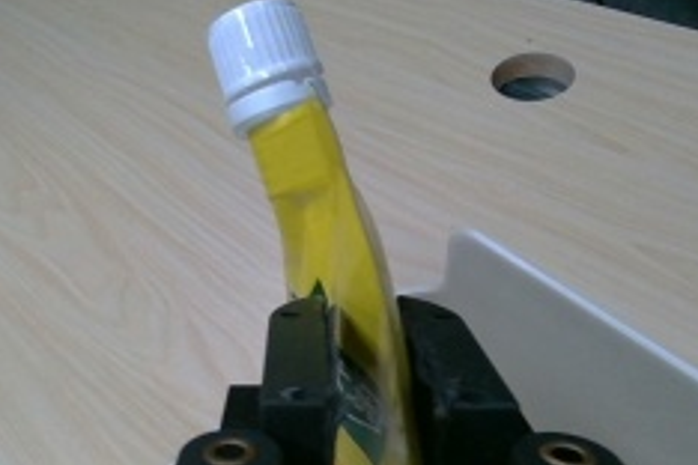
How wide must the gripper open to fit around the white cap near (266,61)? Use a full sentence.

From the image, the width of the white cap near (266,61) is estimated at 1.6 centimeters.

